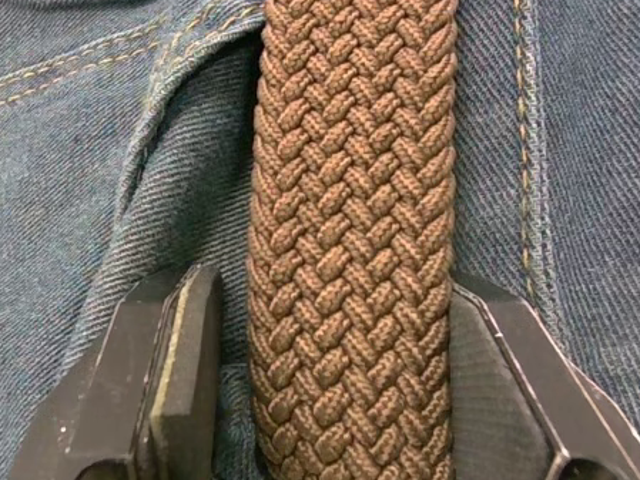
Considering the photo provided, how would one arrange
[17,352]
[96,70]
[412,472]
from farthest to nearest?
[96,70] → [17,352] → [412,472]

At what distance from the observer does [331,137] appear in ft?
0.278

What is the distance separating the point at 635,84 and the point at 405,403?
2.75 inches

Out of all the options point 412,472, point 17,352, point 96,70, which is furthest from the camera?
point 96,70

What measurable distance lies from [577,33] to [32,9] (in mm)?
123

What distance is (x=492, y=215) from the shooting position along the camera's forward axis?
0.094 meters

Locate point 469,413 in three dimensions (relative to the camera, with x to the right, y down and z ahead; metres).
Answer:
(0.019, 0.023, 0.073)

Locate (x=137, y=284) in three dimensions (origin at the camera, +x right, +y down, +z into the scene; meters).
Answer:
(-0.027, 0.007, 0.081)

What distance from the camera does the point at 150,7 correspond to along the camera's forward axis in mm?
128

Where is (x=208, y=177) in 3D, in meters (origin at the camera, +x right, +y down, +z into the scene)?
(-0.018, -0.010, 0.090)

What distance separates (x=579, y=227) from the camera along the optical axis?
0.095 meters

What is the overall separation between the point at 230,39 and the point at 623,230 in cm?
7.1

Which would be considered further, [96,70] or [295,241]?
[96,70]

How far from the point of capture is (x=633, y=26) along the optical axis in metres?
0.104

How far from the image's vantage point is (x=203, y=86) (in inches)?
3.53

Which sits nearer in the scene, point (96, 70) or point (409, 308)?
point (409, 308)

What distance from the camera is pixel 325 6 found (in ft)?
0.292

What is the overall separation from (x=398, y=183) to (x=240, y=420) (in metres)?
0.042

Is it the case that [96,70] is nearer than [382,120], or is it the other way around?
[382,120]

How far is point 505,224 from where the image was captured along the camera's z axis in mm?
93

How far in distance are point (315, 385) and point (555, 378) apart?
3.1 cm

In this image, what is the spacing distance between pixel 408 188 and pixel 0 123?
98 mm

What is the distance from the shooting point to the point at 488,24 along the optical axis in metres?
0.099
